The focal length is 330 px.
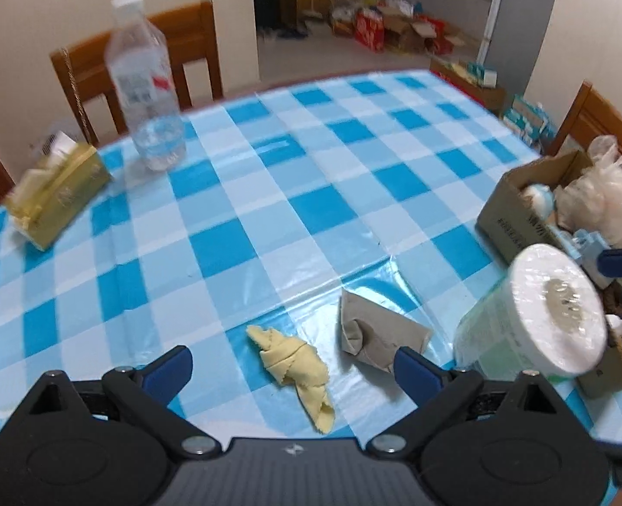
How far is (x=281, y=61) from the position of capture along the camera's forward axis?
226.5cm

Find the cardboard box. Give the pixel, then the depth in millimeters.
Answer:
[514,216], 272 millimeters

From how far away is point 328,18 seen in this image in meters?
2.889

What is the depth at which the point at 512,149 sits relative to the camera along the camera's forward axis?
44.0 cm

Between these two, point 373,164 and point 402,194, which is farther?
point 373,164

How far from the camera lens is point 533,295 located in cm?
17.3

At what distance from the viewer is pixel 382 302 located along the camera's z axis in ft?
0.904

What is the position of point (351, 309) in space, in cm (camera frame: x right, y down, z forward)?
(3.1, 4.4, 24.6)

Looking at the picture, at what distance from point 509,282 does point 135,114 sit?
37.4cm

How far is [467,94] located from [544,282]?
1.717m

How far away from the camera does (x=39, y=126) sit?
1.265m

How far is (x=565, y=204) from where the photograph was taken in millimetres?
330

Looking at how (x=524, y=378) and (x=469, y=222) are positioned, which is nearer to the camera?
(x=524, y=378)

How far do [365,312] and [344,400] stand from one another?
0.069m

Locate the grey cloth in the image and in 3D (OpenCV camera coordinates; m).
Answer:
[372, 338], at (0.045, 0.061, 0.227)

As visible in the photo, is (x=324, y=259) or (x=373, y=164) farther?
(x=373, y=164)

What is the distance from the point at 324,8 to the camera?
9.238ft

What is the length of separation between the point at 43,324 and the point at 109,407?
0.269 meters

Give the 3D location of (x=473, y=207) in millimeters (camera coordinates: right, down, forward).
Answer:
(195, -56, 350)
